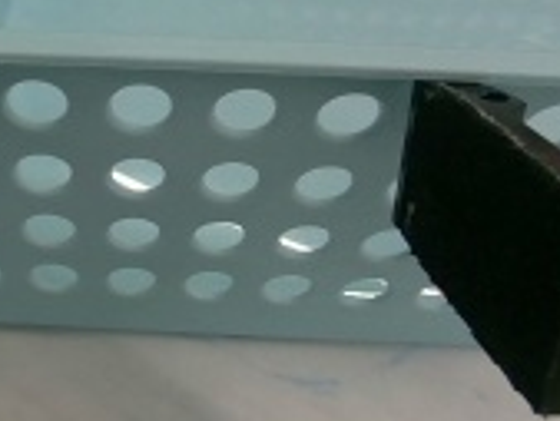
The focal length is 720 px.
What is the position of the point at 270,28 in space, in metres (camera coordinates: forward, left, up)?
(0.239, 0.004, 0.060)

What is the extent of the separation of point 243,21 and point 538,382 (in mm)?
177

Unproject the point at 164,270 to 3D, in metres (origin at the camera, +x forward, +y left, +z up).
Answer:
(0.134, 0.022, -0.011)

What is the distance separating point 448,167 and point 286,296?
0.063 m

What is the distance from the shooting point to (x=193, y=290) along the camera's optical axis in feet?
0.478

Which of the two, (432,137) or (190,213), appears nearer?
(432,137)

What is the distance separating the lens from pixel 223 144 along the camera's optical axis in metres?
0.102

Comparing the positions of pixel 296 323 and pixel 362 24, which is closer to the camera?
pixel 296 323

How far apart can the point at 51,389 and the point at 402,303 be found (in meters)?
0.072

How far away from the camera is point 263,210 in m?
0.118

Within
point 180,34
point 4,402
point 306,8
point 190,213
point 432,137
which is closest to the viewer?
point 432,137

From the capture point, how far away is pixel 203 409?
0.487 feet

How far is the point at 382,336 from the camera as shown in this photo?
16.4cm

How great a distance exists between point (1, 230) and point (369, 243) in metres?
0.065

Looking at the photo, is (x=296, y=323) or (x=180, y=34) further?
(x=180, y=34)

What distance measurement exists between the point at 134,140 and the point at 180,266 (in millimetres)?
38

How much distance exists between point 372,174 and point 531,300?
3.3cm

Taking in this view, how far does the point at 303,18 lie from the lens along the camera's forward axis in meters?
0.245

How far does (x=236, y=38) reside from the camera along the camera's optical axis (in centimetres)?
23.3

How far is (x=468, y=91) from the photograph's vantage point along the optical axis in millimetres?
95

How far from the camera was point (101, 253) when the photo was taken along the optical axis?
0.129 meters

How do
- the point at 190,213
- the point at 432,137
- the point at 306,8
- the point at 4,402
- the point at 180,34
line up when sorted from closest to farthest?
the point at 432,137 < the point at 190,213 < the point at 4,402 < the point at 180,34 < the point at 306,8

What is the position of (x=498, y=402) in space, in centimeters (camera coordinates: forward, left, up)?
(16.4, -4.3, -3.9)
